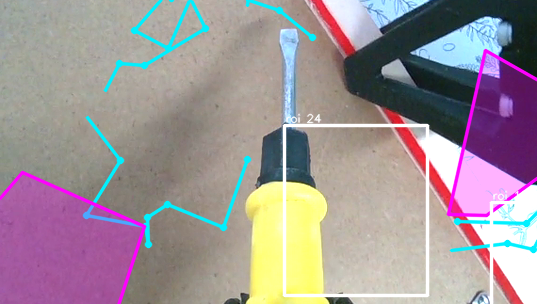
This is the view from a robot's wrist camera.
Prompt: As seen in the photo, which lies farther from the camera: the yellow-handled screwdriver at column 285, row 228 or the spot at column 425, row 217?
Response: The spot at column 425, row 217 is deeper.

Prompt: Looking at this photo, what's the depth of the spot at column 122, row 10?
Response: 0.146 meters or so.

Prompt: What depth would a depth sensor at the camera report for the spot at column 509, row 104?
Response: 0.115 meters or so.

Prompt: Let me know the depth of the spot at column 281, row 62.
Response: The depth is 0.160 meters.

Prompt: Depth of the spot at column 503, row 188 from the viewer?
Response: Roughly 0.194 meters.

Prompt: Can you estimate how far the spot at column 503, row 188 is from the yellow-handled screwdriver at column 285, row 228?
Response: Somewhere around 0.155 meters.

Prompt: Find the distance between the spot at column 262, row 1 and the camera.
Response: The spot at column 262, row 1 sits about 0.164 meters away.

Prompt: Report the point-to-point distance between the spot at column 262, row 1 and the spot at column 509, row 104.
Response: That's roughly 0.097 meters.

